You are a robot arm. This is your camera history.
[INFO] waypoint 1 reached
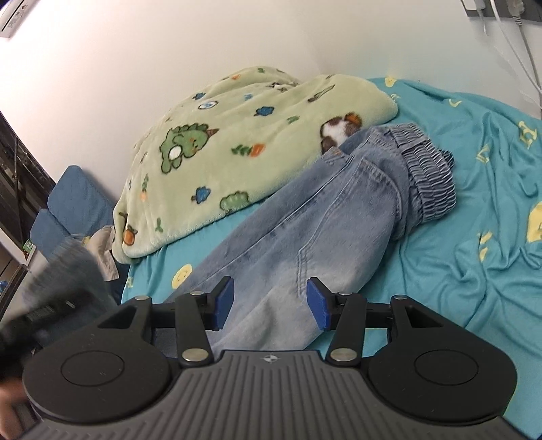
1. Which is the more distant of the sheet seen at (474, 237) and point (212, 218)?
point (212, 218)
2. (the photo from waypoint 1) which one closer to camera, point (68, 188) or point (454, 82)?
point (454, 82)
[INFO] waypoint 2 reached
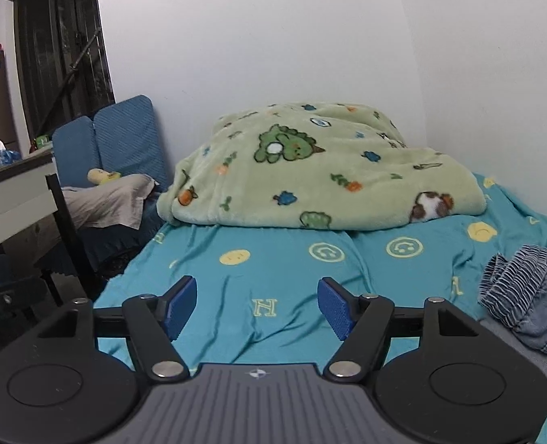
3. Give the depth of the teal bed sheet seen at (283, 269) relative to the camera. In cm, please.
56.0 centimeters
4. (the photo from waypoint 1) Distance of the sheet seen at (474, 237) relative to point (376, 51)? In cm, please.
67.2 centimeters
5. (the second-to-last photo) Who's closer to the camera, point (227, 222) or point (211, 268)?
point (211, 268)
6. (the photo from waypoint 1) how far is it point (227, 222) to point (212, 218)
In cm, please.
4.9 centimeters
